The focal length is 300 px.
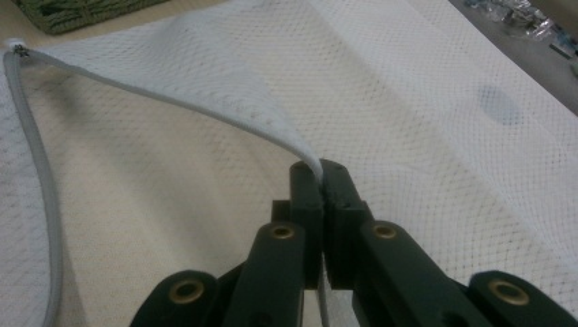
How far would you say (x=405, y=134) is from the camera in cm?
24.0

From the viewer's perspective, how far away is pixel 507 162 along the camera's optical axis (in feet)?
0.821

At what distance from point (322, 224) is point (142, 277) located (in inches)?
4.75

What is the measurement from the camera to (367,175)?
0.213 metres

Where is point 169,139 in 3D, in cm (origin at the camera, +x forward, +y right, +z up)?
(19.1, -7.7, 1.6)

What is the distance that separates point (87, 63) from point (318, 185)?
6.37 inches

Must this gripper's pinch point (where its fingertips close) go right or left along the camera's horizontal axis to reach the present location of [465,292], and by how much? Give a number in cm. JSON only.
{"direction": "right", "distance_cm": 2.6}

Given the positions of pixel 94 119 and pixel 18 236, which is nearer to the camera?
pixel 18 236

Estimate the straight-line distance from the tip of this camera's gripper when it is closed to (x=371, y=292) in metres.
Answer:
0.051

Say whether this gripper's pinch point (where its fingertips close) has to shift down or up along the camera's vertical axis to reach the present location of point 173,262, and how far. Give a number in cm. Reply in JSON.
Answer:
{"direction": "down", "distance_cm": 4.5}

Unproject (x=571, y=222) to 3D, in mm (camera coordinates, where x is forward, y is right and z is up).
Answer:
(236, 228, -47)

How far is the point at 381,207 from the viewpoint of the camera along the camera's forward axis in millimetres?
204

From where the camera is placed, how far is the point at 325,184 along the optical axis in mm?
95

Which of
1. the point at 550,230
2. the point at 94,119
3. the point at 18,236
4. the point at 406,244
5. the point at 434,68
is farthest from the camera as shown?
the point at 434,68

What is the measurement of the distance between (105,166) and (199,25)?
4.67 inches

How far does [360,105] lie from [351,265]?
18.5 cm

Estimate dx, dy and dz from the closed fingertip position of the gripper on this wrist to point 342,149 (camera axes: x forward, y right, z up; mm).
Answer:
(107, 32, 19)

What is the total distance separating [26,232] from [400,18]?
0.350m

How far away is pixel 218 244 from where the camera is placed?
169 mm

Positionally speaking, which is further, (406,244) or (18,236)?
(18,236)

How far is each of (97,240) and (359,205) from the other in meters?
0.147

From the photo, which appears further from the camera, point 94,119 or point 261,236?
point 94,119

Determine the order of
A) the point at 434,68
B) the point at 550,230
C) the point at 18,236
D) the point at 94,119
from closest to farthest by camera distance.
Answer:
the point at 18,236
the point at 94,119
the point at 550,230
the point at 434,68

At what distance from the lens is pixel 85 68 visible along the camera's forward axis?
163mm

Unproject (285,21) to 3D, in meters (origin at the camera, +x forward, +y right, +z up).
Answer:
(0.268, -0.002, 0.130)

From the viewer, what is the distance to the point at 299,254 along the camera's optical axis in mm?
64

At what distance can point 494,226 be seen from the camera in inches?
8.57
